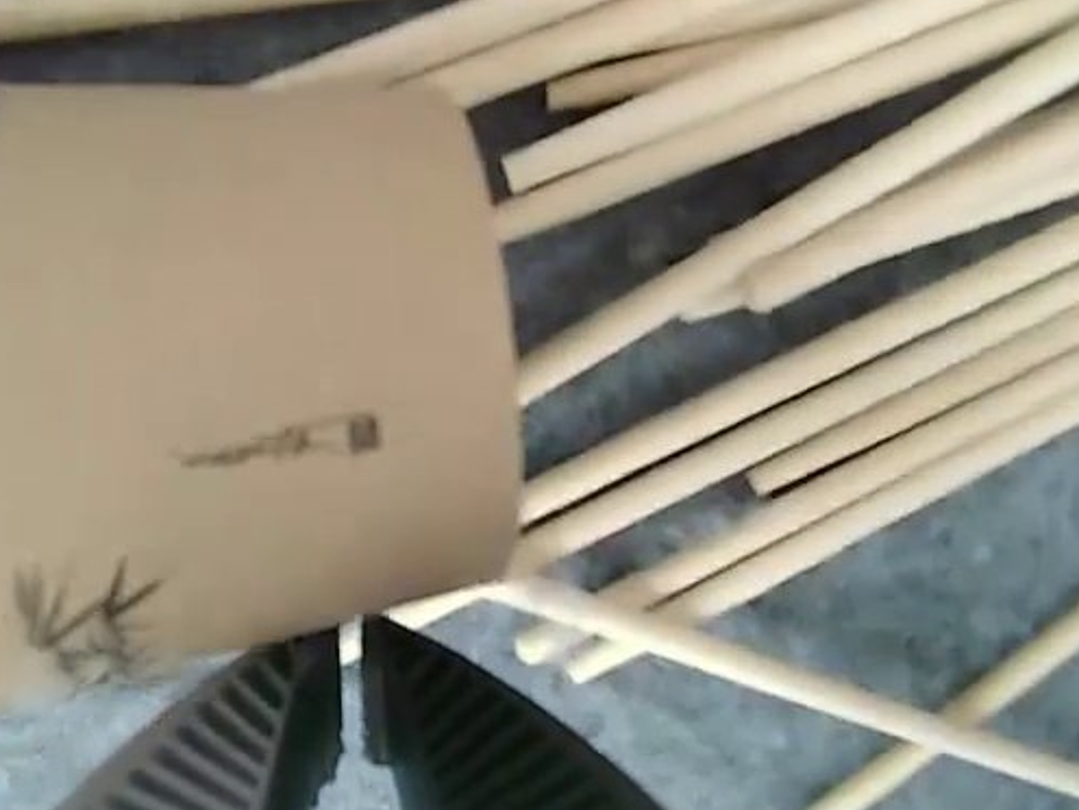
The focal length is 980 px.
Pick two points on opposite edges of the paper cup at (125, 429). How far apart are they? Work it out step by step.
True size ≈ 5.6 cm
Endpoints: (125, 88), (125, 669)
Size in pixels = 669 - 88 = 581 px
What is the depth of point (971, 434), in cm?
14.7
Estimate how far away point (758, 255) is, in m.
0.135
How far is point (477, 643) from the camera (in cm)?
16.3
